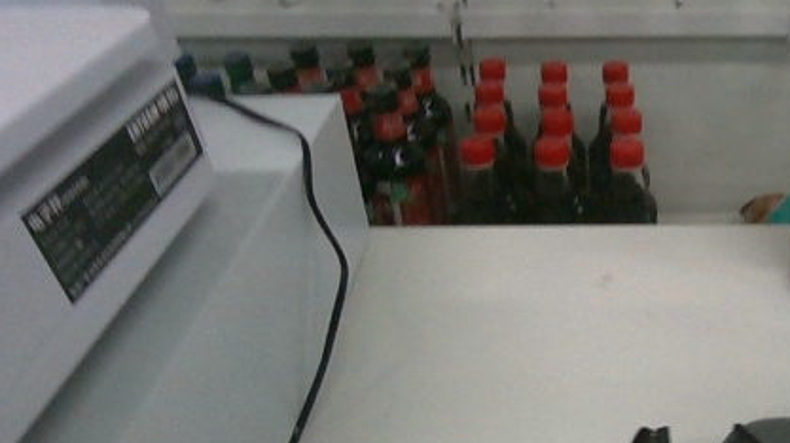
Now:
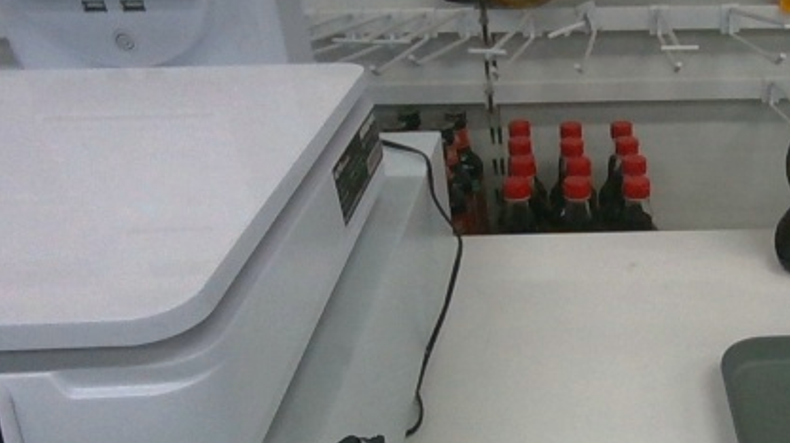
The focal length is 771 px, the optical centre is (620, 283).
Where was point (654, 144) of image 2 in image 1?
[656, 89]
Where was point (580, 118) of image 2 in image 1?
[566, 57]
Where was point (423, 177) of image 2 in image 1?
[294, 168]
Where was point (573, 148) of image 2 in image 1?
[553, 97]
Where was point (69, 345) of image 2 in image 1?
out of view
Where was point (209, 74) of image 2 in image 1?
out of view
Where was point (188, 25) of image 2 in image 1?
out of view
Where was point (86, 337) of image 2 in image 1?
out of view
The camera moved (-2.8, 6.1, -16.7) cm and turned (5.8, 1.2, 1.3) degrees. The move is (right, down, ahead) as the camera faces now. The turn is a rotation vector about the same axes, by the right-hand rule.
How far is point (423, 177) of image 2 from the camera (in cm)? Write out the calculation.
Same point in image 1: (294, 168)
Lens distortion: small
Corrected for the turn = (294, 168) rotated by (-5.8, -1.2, -1.3) degrees = (276, 254)
Shift in x = 276 - 423 = -147 px
Pixels from centre = 276 - 620 = -344 px
Depth = (focal length · move right - pixels from centre · move ahead) / shift = (771 · (-2.8) - (-344) · (-16.7)) / (-147) = (-2158.8 - 5744.8) / (-147) = -7903.6 / (-147) = 53.8 cm
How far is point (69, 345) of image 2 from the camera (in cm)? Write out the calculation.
Same point in image 1: out of view, so can't triangulate
Depth by eye ≈ 22.5 cm
